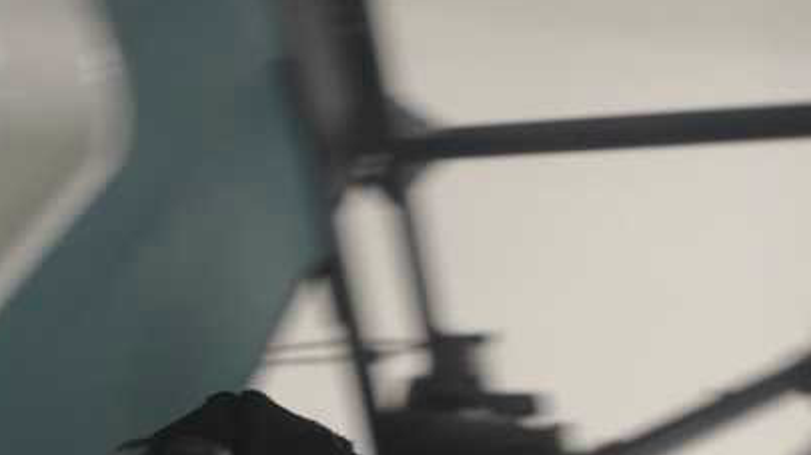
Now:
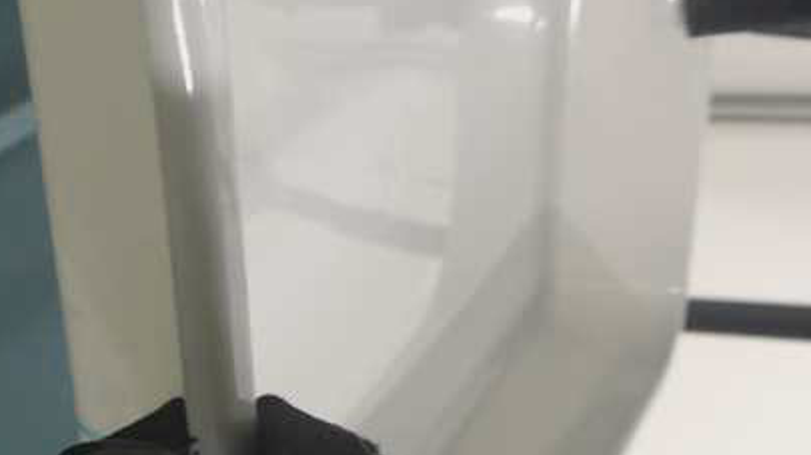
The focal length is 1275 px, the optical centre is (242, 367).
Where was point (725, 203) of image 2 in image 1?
[637, 36]
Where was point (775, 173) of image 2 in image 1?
[683, 1]
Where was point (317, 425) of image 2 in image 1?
on the gripper
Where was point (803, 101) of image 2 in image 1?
out of view
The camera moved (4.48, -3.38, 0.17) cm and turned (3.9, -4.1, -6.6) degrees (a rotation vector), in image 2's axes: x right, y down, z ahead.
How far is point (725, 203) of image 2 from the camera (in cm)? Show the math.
Match in image 1: (637, 36)
Lens distortion: small
Without the rotation = (637, 36) rotated by (-3.9, 4.1, 6.6) degrees = (764, 173)
Disparity in x = 764 - 725 = 39 px
Pixels from centre = 764 - 242 = 522 px
Depth = (focal length × move right - pixels from centre × move ahead) / disparity = (1275 × 4.48 - 522 × 0.17) / 39 = (5712 - 88.74) / 39 = 5623.26 / 39 = 144.2 cm
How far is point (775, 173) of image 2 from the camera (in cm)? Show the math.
Match in image 1: (683, 1)
Lens distortion: small
Without the rotation = (683, 1) rotated by (-3.9, 4.1, 6.6) degrees = (815, 143)
Disparity in x = 815 - 775 = 40 px
Pixels from centre = 815 - 242 = 573 px
Depth = (focal length × move right - pixels from centre × move ahead) / disparity = (1275 × 4.48 - 573 × 0.17) / 40 = (5712 - 97.41) / 40 = 5614.59 / 40 = 140.4 cm
